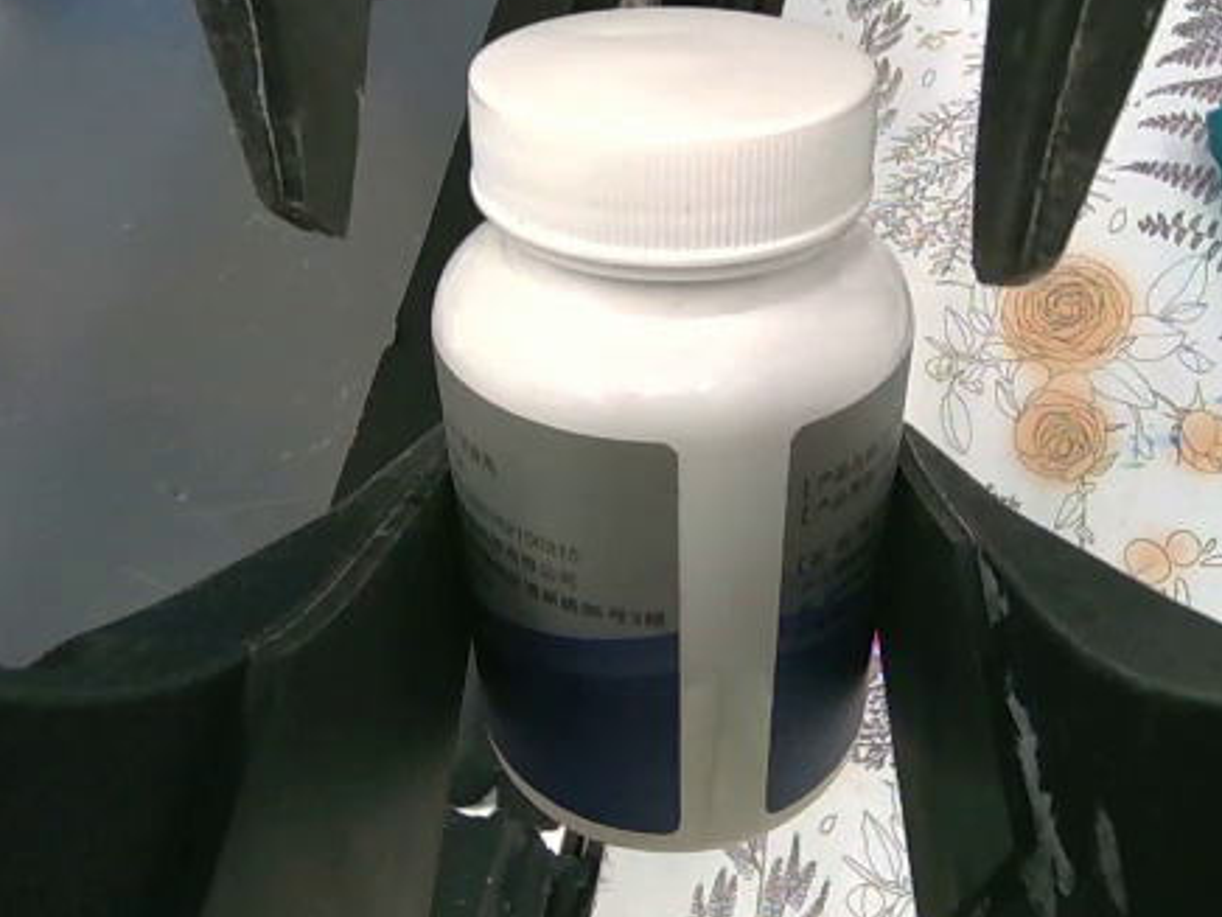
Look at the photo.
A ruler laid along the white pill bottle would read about 9.3 centimetres.
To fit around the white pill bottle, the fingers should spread 4.6 centimetres.
